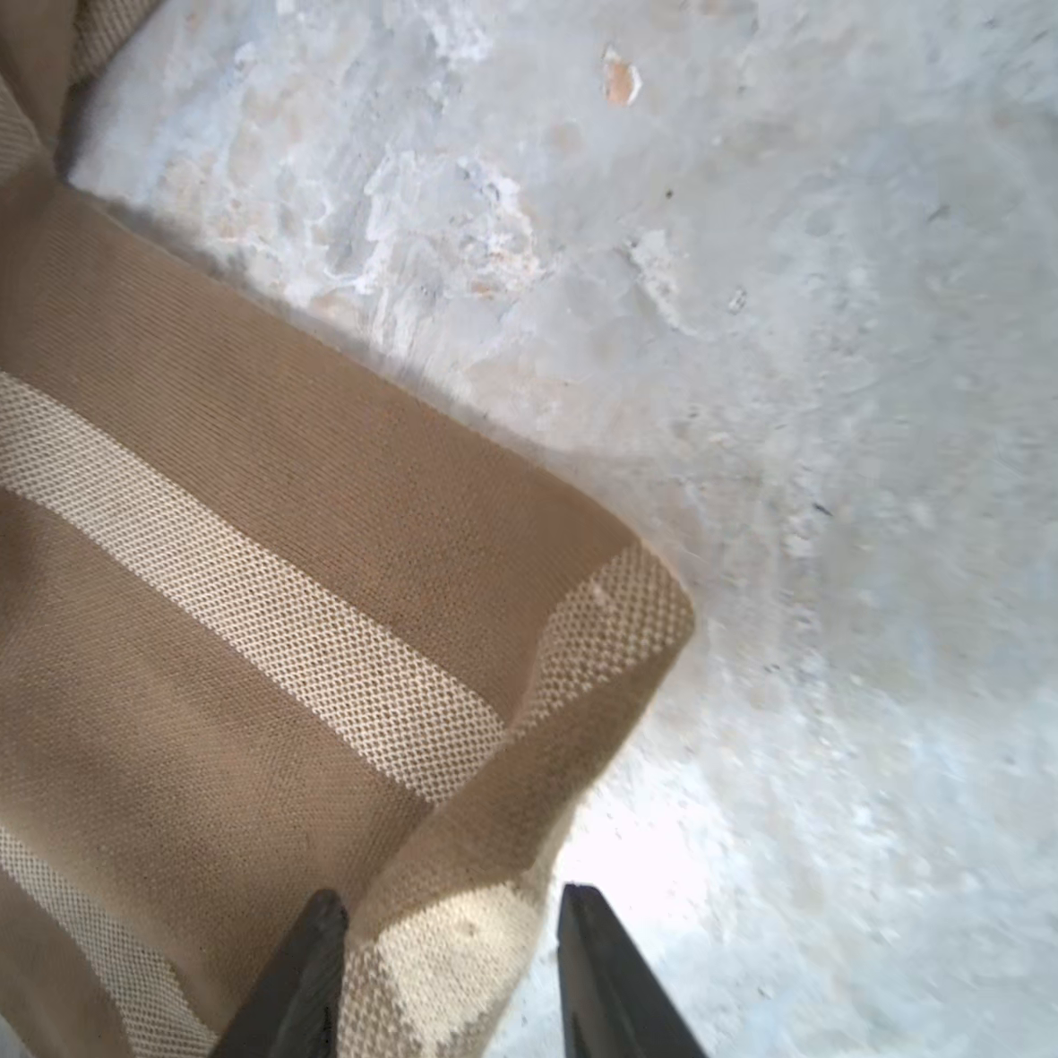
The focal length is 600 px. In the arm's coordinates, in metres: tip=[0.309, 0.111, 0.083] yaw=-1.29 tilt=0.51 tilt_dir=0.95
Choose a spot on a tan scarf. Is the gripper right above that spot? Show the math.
Tan scarf: at (224, 643)
Spot straight below the gripper: (551, 736)
Offset right in the image ≈ -0.096 m
Offset up in the image ≈ 0.018 m
Image right, in the arm's axes = (cos(yaw), sin(yaw)) = (cos(-1.29), sin(-1.29)) = (0.277, -0.961)
Image up, in the arm's axes = (-sin(yaw), cos(yaw)) = (0.961, 0.277)
Move = offset right · image right + offset up · image up = -0.096 · (0.277, -0.961) + 0.018 · (0.961, 0.277) = (-0.009, 0.097) m
Goal = tip + move = (0.309, 0.111) + (-0.009, 0.097) = (0.300, 0.208) m
Length of the move = √((-0.009)² + 0.097²) = 0.097 m
Lined up (within 0.02 m)? 0.097 ≥ 0.02, so no
